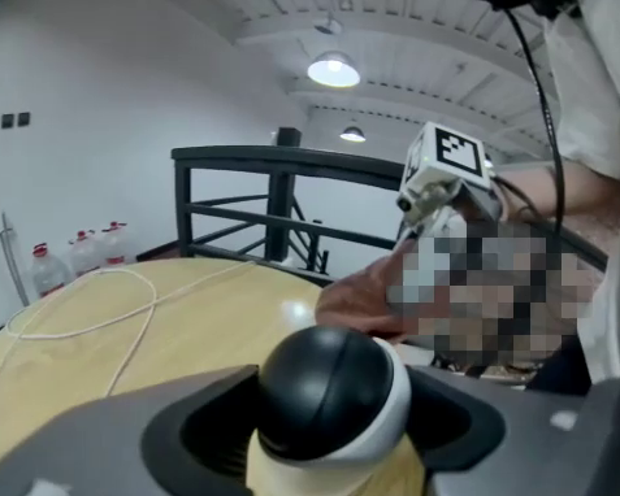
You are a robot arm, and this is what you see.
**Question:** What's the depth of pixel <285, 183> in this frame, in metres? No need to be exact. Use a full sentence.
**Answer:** The depth of pixel <285, 183> is 1.43 metres.

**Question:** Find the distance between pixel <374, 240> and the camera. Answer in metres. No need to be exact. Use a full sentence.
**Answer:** Pixel <374, 240> lies at roughly 0.55 metres from the camera.

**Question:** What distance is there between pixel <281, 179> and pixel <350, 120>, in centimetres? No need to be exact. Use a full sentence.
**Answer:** The estimated distance from pixel <350, 120> to pixel <281, 179> is 282 centimetres.

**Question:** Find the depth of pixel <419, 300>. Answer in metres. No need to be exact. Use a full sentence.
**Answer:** The camera is separated from pixel <419, 300> by 0.14 metres.

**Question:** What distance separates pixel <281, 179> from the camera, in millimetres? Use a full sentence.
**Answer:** Pixel <281, 179> appears at a camera distance of 1423 millimetres.

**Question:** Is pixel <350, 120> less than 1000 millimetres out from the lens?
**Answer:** Nope

